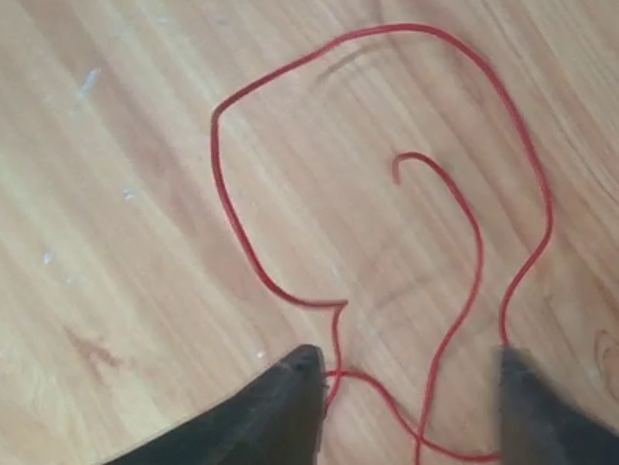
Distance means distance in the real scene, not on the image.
The estimated distance from the spot at column 474, row 450 to the spot at column 177, row 235 is 12.2 cm.
Behind the spot at column 449, row 226, at a greater camera distance, sits the spot at column 125, row 324, by 4.2 cm.
The 3D distance between the spot at column 50, row 381 and the spot at column 125, row 324 comes to 4.0 cm.
The 3D distance between the spot at column 308, row 27 and the spot at column 130, row 158 comes to 7.4 cm.
From the camera's viewpoint, the closer of the spot at column 50, row 381 and the spot at column 308, row 27 is the spot at column 308, row 27.
The depth of the spot at column 130, row 158 is 23.6 cm.
In camera coordinates, the spot at column 177, row 235 has a depth of 23.5 cm.
Relative to the camera, the spot at column 474, row 450 sits at a depth of 21.4 cm.
